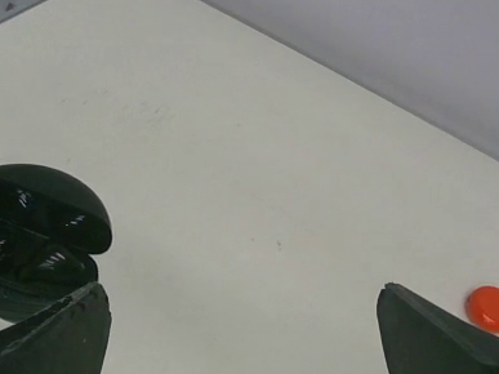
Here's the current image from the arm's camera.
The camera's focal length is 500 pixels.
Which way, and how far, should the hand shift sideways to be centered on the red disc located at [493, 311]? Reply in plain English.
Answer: About 9.5 inches right, I think.
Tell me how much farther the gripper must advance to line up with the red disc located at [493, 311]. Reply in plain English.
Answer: That'd be 6.8 inches.
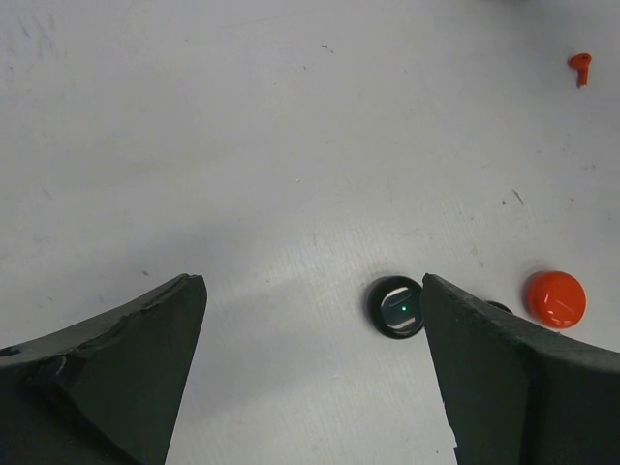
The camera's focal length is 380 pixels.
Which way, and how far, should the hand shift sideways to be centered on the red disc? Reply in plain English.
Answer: About 8.0 inches right, I think.
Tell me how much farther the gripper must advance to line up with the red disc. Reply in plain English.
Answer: That'd be 3.3 inches.
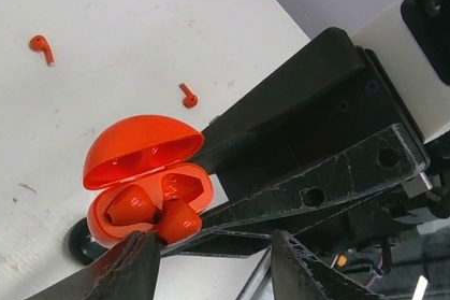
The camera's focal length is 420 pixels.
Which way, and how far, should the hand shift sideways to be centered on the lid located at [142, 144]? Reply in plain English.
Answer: About 0.9 inches left, I think.
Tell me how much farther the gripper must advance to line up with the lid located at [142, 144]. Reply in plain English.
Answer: That'd be 0.8 inches.
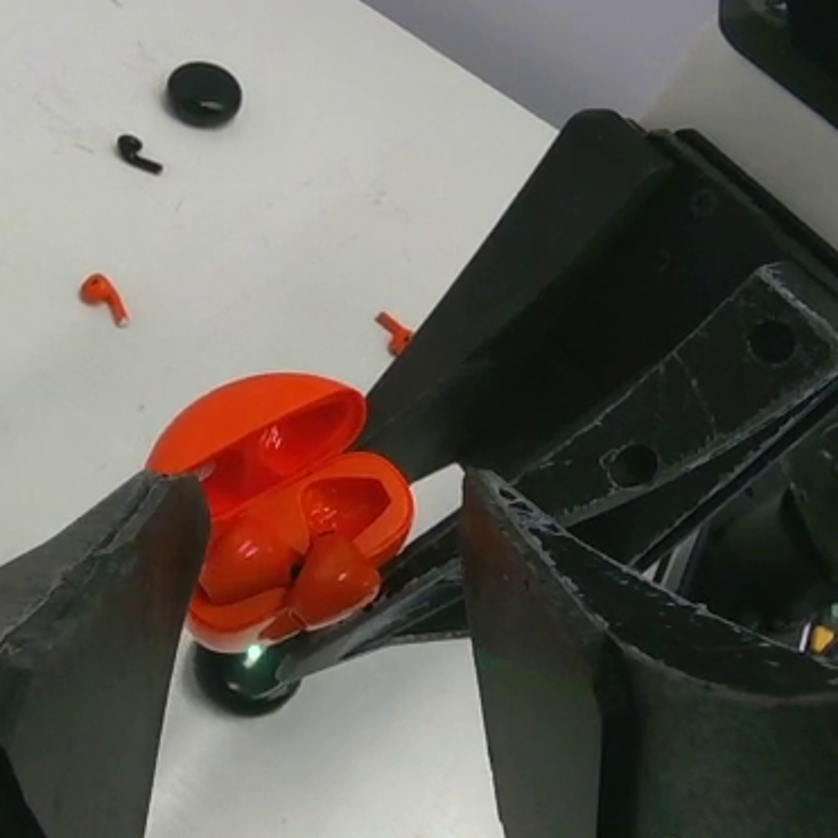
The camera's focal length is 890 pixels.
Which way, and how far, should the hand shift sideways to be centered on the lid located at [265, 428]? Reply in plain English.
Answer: About 0.4 inches left, I think.
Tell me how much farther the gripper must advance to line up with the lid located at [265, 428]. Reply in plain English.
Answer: That'd be 0.6 inches.
